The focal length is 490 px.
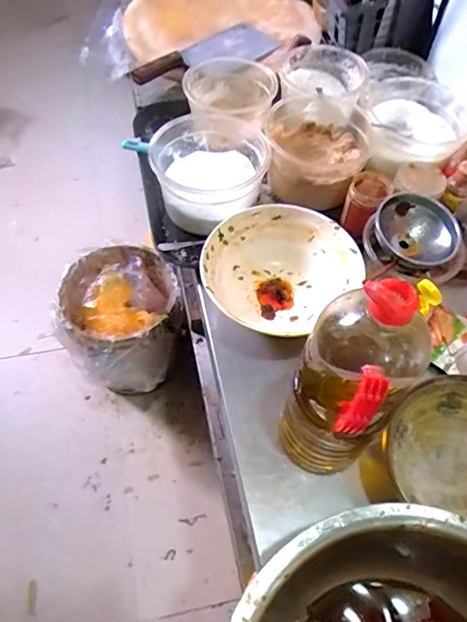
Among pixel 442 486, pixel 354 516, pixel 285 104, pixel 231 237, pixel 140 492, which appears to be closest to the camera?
pixel 354 516

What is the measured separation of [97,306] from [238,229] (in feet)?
2.251

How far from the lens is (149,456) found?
1.422 meters

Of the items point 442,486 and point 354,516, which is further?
point 442,486

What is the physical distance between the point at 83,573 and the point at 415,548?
1085mm

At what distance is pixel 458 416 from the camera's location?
59.6 centimetres

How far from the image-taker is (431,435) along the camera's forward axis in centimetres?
60.4

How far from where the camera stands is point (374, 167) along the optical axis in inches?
31.16

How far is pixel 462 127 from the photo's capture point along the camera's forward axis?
83.5 cm

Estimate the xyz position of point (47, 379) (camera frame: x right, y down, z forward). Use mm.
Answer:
(-583, 214, 1533)

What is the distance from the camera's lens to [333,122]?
2.773 ft

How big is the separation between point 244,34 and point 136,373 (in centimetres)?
83.0

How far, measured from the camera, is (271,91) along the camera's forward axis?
85.9cm

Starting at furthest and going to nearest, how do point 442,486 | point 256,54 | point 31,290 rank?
1. point 31,290
2. point 256,54
3. point 442,486

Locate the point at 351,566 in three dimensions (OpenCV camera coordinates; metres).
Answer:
(0.118, 0.254, 0.485)

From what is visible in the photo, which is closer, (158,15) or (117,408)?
(158,15)

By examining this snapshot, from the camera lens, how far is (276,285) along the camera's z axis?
2.387 feet

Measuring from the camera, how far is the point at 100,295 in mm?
1278

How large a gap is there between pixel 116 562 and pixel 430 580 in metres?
1.023

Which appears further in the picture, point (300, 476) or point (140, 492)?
point (140, 492)

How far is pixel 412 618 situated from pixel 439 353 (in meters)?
0.338

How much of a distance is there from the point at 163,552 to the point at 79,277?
2.499ft

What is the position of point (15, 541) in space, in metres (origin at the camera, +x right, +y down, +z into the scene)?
(-0.580, 0.614, 1.301)
